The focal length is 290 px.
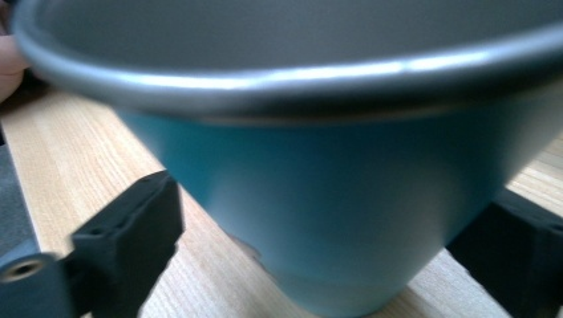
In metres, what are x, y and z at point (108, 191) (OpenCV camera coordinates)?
(-0.102, 0.019, 0.169)

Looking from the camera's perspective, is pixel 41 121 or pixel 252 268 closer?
pixel 252 268

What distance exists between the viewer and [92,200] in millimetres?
166

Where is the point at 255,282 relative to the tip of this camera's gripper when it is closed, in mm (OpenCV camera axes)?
(-20, 47, 11)

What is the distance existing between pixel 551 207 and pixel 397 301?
8.2 centimetres

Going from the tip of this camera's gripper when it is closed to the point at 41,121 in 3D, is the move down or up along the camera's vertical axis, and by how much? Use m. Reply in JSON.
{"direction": "up", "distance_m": 0.036}

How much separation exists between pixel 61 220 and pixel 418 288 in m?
0.183

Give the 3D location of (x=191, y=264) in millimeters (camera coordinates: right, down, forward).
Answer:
(-41, 49, 132)

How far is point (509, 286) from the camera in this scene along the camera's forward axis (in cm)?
6.6

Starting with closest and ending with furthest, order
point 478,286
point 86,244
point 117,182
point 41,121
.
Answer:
point 86,244 < point 478,286 < point 117,182 < point 41,121

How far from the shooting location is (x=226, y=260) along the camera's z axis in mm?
131

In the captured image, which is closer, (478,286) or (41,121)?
(478,286)

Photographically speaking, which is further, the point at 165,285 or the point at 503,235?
the point at 165,285

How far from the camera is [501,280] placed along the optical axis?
6.7cm

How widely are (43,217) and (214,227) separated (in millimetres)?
104

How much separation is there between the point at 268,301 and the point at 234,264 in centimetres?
2.3

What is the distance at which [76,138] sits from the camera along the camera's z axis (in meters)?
0.207

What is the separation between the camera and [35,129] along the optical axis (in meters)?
0.222

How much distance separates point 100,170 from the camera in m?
0.182

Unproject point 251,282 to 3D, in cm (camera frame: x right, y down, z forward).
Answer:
(-1.3, 5.3, 12.3)

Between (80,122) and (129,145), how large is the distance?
61 mm

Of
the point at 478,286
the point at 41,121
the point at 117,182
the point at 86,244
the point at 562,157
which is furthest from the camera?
the point at 41,121

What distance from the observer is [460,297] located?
0.354 ft

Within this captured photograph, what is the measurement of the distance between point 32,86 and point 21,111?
1.62 inches

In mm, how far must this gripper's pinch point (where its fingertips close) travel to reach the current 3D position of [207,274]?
63

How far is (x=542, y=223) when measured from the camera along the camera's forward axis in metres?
0.060

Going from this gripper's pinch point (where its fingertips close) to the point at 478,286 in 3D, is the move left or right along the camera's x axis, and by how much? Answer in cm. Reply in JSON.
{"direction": "right", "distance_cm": 6.7}
